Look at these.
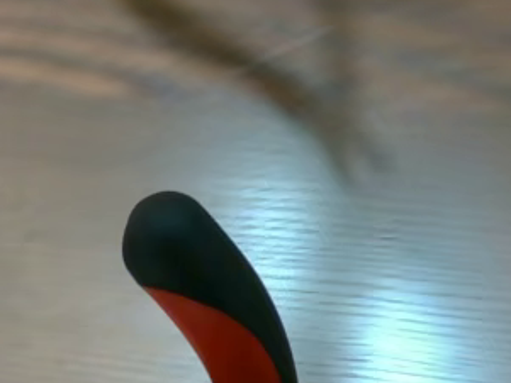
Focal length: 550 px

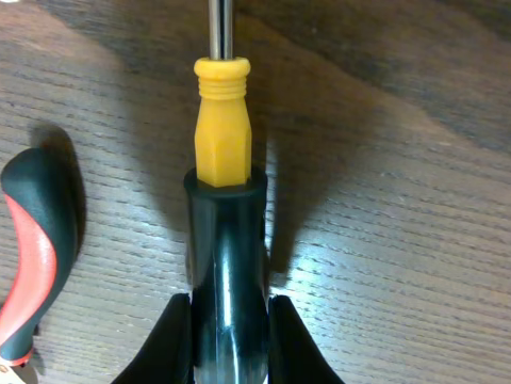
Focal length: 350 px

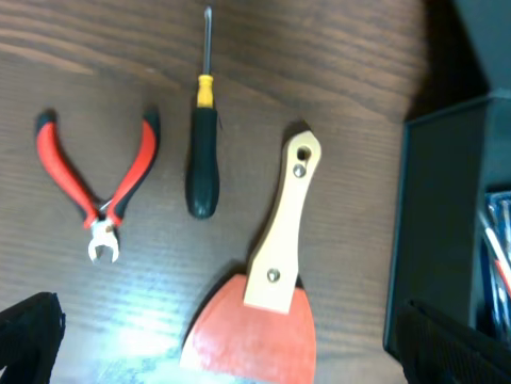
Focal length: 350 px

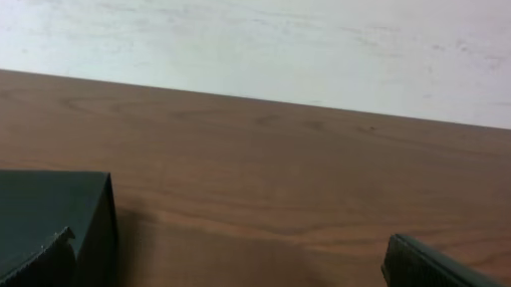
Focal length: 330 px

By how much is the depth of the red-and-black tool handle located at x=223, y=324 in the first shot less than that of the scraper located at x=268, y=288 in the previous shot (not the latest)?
16.9 centimeters
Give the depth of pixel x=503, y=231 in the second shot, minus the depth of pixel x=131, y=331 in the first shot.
-15.5 centimeters
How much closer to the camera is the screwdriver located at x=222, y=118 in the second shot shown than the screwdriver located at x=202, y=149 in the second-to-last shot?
17.3 centimeters
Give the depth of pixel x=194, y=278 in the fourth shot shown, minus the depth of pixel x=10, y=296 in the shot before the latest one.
4.7 centimeters
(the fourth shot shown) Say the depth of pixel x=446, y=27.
around 54.4 centimeters
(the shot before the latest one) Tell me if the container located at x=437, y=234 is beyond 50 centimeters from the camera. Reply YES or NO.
NO
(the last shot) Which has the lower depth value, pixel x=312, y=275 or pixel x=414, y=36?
pixel x=312, y=275
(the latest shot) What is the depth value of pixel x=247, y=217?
around 34.8 centimeters
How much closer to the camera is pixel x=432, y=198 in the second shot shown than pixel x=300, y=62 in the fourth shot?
49.3 centimeters
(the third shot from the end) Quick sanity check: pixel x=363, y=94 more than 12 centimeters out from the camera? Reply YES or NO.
NO
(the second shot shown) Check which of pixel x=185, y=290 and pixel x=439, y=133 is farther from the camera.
pixel x=185, y=290
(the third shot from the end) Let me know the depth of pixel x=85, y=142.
around 8.4 centimeters
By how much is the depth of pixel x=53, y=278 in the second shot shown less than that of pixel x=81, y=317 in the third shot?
14.8 centimeters
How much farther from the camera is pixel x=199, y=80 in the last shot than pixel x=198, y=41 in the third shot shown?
35.2 centimeters
